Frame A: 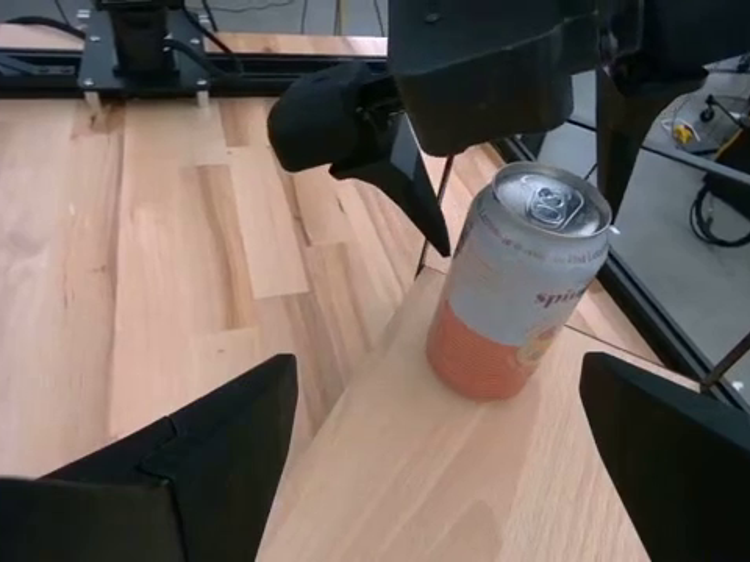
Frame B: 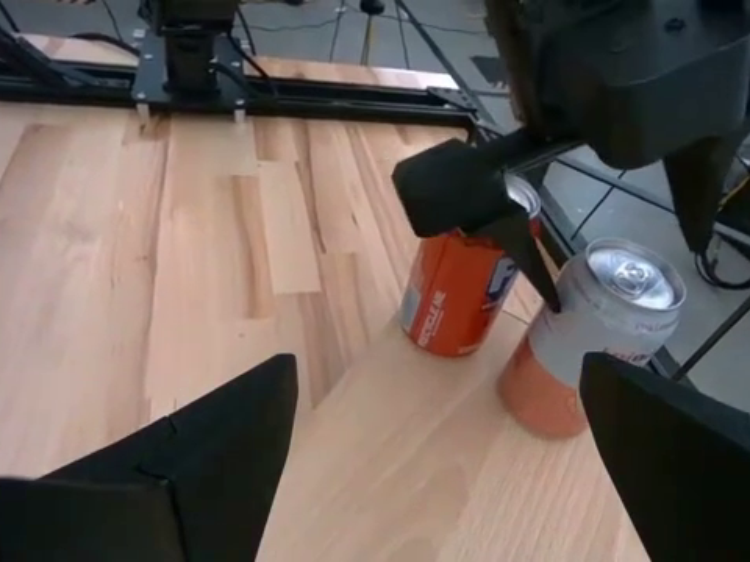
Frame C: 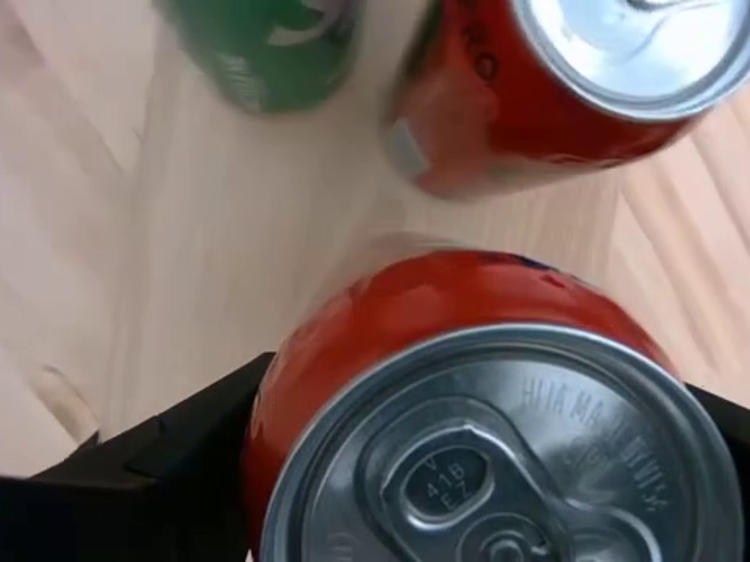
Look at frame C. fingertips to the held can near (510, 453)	0.046 metres
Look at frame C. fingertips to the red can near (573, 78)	right 0.020 metres, up 0.058 metres, back 0.001 metres
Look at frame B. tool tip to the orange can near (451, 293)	0.206 metres
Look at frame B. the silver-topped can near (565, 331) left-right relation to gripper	right
